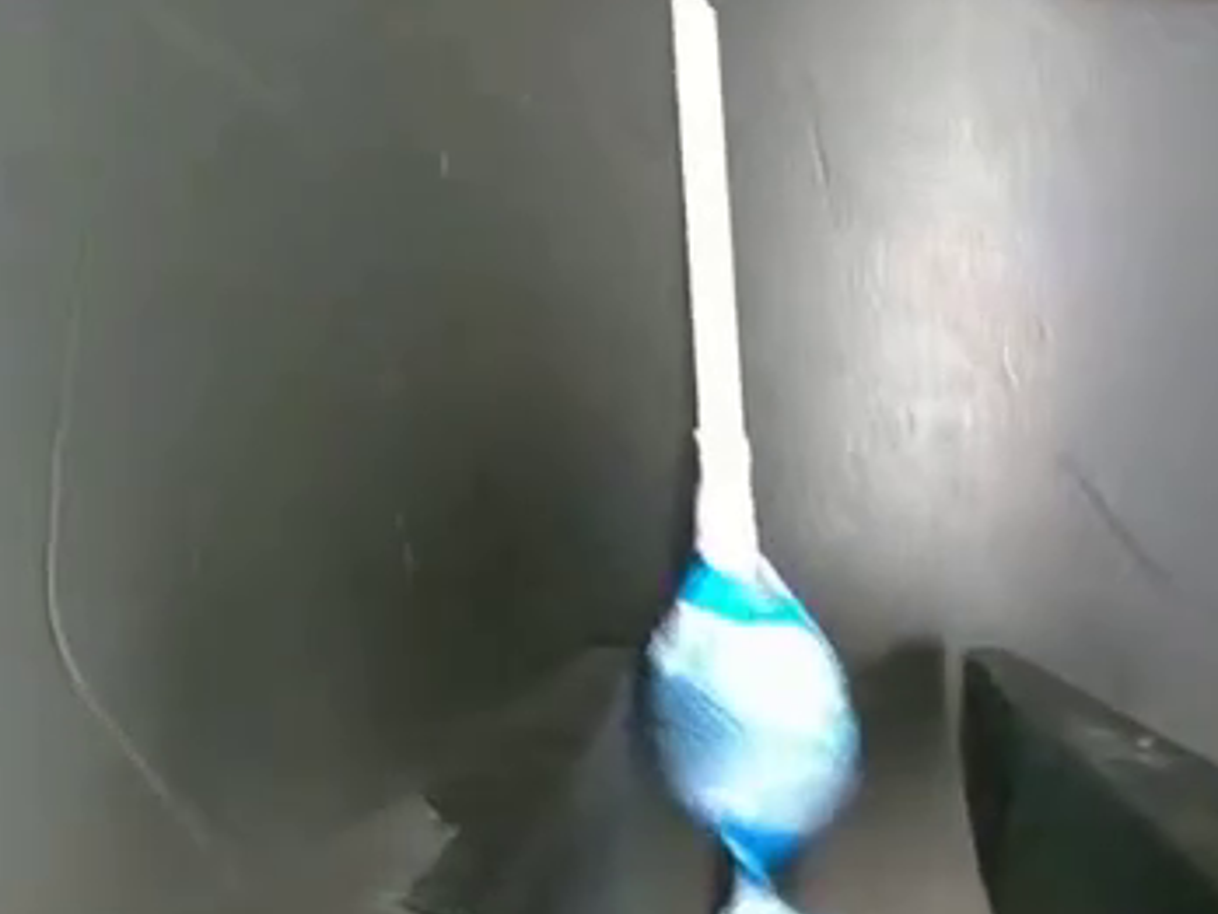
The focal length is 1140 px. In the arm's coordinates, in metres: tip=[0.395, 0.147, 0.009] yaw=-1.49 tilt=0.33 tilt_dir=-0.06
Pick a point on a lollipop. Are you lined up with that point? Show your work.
Lollipop: pixel (754, 723)
Where the gripper would land: (790, 698)
Gap right in the picture ≈ -0.004 m
Gap up in the picture ≈ -0.002 m
Picture right, in the arm's axes = (cos(yaw), sin(yaw)) = (cos(-1.49), sin(-1.49)) = (0.081, -0.997)
Picture up, in the arm's axes = (-sin(yaw), cos(yaw)) = (0.997, 0.081)
Move = gap right × picture right + gap up × picture up = -0.004 × (0.081, -0.997) + (-0.002) × (0.997, 0.081) = (-0.002, 0.004) m
New position = tip + move = (0.395, 0.147) + (-0.002, 0.004) = (0.393, 0.151) m
Length of the move = √((-0.002)² + 0.004²) = 0.004 m
Lined up (within 0.02 m)? 0.004 < 0.02, so yes
